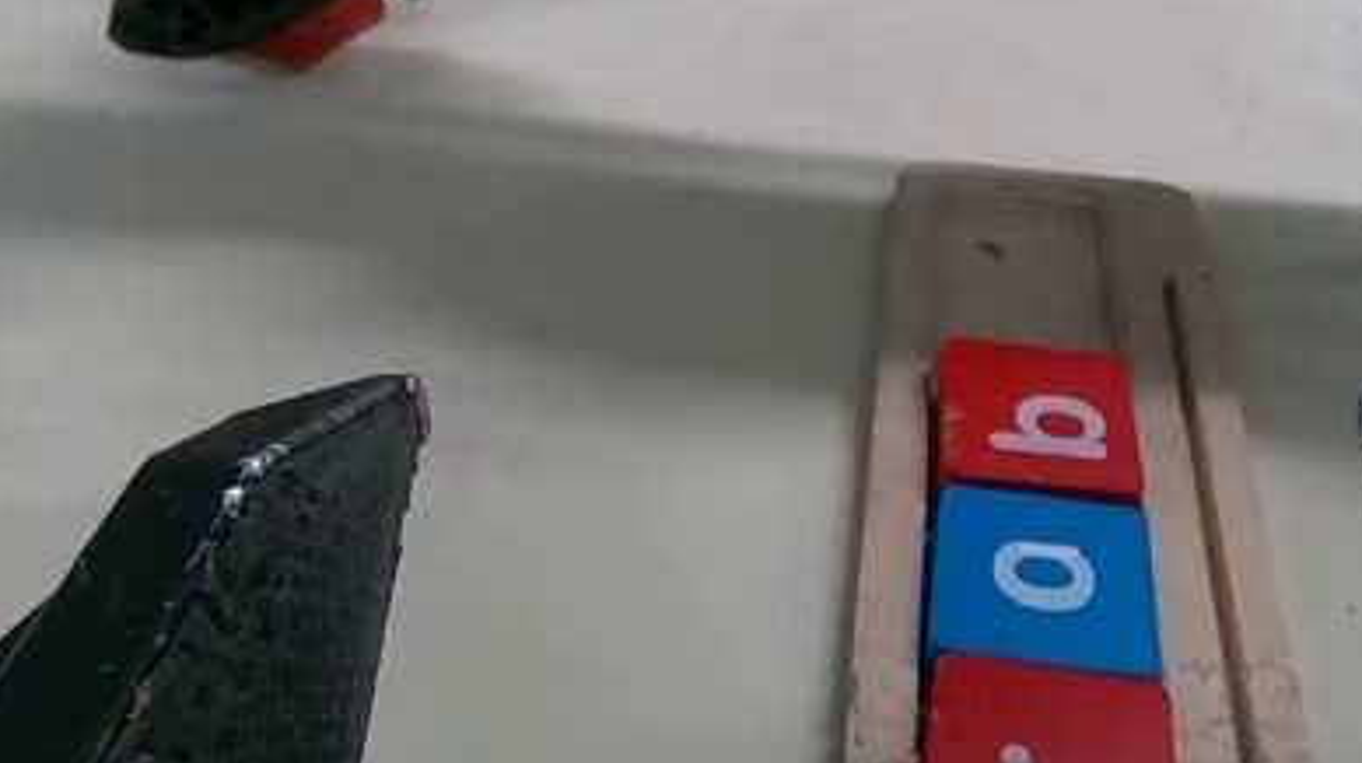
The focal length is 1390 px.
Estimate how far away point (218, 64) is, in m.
0.31
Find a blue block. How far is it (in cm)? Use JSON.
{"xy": [1038, 582], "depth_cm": 19.5}
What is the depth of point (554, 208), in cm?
27.7
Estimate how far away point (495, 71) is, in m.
0.32
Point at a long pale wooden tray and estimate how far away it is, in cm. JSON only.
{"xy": [1038, 260], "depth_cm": 26.7}
